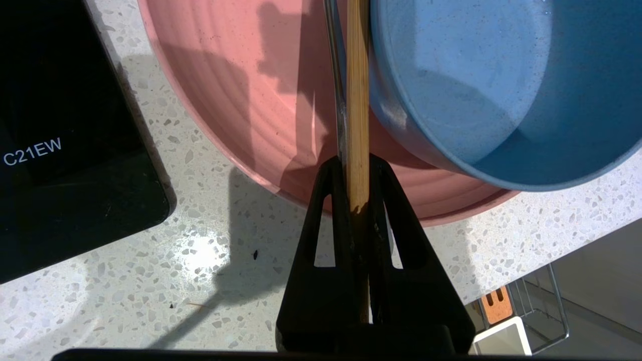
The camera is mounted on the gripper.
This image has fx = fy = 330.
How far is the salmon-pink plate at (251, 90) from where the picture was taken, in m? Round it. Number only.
0.14

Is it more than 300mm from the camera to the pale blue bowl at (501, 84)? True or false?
False.

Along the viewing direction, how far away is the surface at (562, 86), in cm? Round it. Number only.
14

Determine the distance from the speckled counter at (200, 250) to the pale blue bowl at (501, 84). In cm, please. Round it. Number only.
16

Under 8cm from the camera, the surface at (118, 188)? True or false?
False.

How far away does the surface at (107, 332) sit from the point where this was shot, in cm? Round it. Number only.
14

